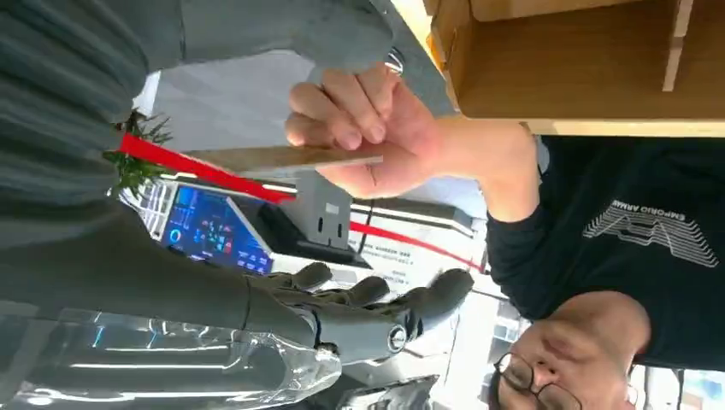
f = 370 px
How far from the camera would you say the spot at (618,43) is?
A) 7.2 inches
B) 12.7 inches
C) 2.3 inches
D) 4.1 inches
Answer:
A)
Need depth of the spot at (541,98) from the camera.
A) 3.9 inches
B) 7.7 inches
C) 2.0 inches
D) 1.0 inches
Answer:
B)
Camera distance of the spot at (542,54)?
A) 4.3 inches
B) 7.9 inches
Answer:
B)
Camera distance of the spot at (708,108)?
A) 6.2 inches
B) 12.0 inches
C) 3.3 inches
Answer:
A)
